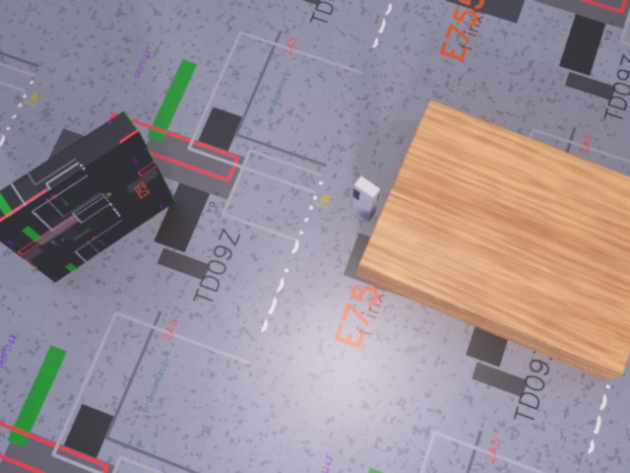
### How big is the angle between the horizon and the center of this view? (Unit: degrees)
around 74 deg

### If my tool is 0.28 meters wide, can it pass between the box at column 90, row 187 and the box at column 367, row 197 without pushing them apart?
nope

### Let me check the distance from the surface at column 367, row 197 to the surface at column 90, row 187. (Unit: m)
around 0.20 meters

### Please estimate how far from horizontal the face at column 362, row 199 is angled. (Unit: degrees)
around 90 deg

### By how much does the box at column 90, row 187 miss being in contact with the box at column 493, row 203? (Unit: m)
around 0.16 meters

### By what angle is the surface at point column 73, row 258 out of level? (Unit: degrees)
around 90 deg

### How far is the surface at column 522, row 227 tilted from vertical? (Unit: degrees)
around 90 deg

